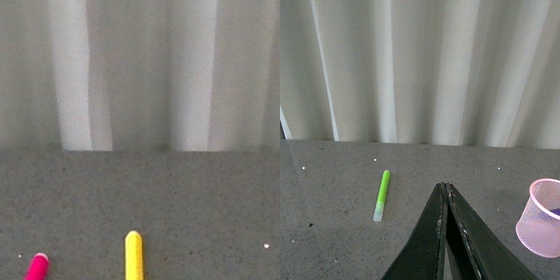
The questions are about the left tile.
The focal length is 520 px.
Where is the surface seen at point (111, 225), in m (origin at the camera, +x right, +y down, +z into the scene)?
(-0.029, 0.088, 0.540)

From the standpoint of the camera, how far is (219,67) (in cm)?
59.7

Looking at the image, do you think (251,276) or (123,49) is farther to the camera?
(123,49)

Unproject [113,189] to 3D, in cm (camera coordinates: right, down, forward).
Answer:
(-2.9, 5.5, 59.0)

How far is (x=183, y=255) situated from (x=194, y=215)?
6.1 cm

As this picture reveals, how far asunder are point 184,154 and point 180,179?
0.163ft

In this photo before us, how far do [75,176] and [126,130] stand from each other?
0.11 m

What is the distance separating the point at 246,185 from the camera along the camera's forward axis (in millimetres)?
590

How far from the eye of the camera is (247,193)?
57.8cm

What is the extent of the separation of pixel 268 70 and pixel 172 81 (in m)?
0.12

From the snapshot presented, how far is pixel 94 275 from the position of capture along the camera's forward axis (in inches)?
19.01

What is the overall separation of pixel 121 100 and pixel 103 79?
0.148ft

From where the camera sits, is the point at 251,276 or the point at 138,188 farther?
the point at 138,188

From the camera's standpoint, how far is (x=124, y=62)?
2.060 ft

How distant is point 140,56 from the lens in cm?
62.3

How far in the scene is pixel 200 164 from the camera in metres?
0.62

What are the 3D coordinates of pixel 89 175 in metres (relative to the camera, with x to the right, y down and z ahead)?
(-0.060, 0.041, 0.614)

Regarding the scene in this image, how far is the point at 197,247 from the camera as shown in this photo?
0.51m

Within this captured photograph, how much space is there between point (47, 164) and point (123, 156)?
0.301ft

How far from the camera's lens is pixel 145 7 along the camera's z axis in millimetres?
587
